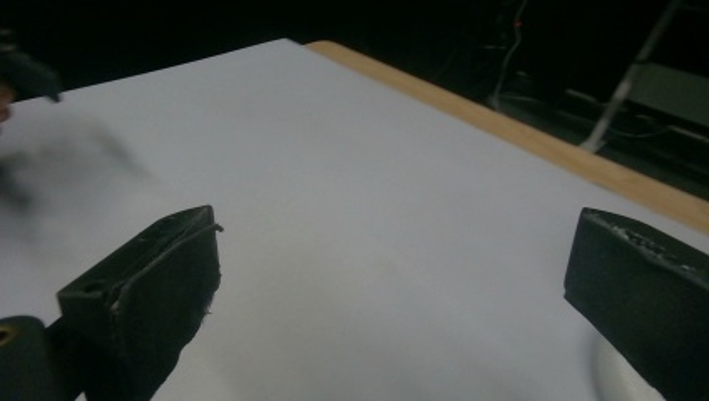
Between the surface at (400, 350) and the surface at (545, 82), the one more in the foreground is the surface at (400, 350).
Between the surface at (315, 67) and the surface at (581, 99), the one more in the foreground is the surface at (315, 67).
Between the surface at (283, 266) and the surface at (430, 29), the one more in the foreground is the surface at (283, 266).
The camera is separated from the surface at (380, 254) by 29.9 centimetres.
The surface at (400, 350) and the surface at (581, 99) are 181.8 centimetres apart.
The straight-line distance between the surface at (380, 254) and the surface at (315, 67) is 37.5 centimetres.
